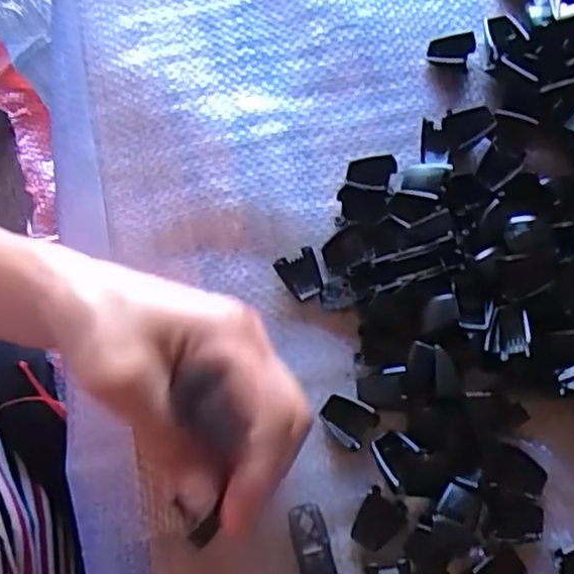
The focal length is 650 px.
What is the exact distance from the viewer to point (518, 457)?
0.28 metres

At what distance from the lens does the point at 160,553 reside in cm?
27.9

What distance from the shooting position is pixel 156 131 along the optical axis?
326 millimetres

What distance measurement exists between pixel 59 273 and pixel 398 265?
0.14 metres

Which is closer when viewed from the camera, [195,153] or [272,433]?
[272,433]

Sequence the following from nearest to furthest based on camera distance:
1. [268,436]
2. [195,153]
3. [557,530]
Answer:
[268,436] < [557,530] < [195,153]

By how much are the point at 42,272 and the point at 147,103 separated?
111mm

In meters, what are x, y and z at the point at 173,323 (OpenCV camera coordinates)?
(-0.041, 0.013, 0.236)

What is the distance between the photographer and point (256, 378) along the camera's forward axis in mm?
231

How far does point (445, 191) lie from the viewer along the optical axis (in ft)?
0.98

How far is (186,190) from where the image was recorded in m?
0.32

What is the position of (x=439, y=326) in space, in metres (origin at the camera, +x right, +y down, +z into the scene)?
(0.066, 0.017, 0.281)

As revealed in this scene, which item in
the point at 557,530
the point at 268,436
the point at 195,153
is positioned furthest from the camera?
the point at 195,153

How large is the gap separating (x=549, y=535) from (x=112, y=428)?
200 millimetres

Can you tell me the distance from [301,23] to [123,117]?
0.10m

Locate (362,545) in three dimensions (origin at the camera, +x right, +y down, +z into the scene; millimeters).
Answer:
(32, 109, 277)

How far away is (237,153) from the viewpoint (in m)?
0.32

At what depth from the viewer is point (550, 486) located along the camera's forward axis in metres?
0.28

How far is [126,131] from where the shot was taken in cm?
32.7

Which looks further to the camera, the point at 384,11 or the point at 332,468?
the point at 384,11

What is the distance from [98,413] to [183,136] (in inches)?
5.50

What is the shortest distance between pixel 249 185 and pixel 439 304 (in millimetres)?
106

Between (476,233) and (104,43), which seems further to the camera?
(104,43)
